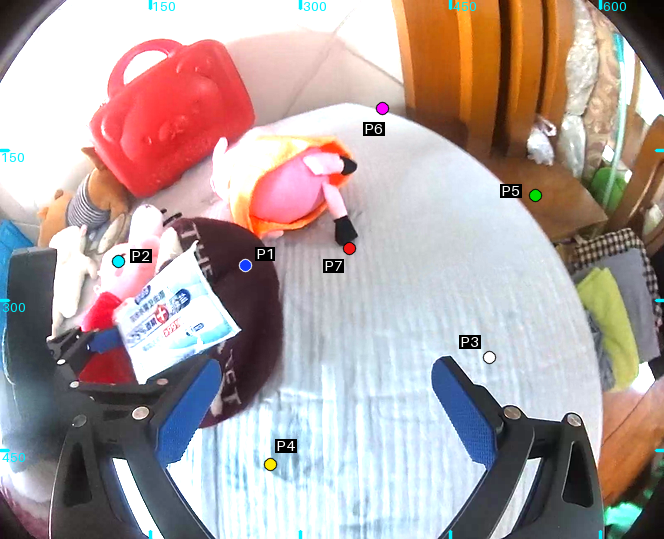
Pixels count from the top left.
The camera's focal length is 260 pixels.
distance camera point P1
Looks like 20.6 centimetres.

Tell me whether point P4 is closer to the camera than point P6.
Yes.

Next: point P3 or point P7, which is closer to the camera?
I'd say point P3.

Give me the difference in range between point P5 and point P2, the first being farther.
22.1 centimetres more distance.

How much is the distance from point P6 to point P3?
That's roughly 62.3 centimetres.

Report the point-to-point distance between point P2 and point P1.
approx 17.0 centimetres

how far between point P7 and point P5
Best guess: 55.5 centimetres.

